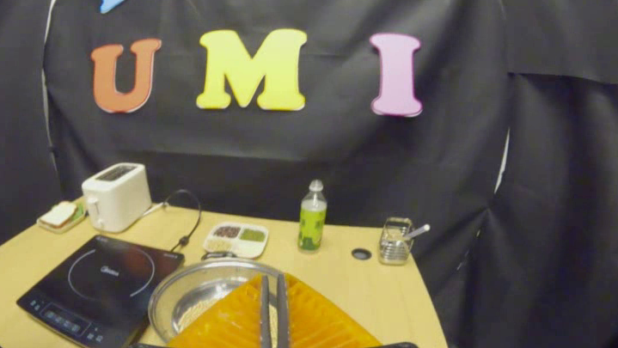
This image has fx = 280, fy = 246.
the induction cooktop distance from viewpoint ... 39 centimetres
the surface at (300, 165) z distance from camera ... 92 centimetres
real distance the pot near (199, 295) to the surface at (212, 136) ... 61 centimetres
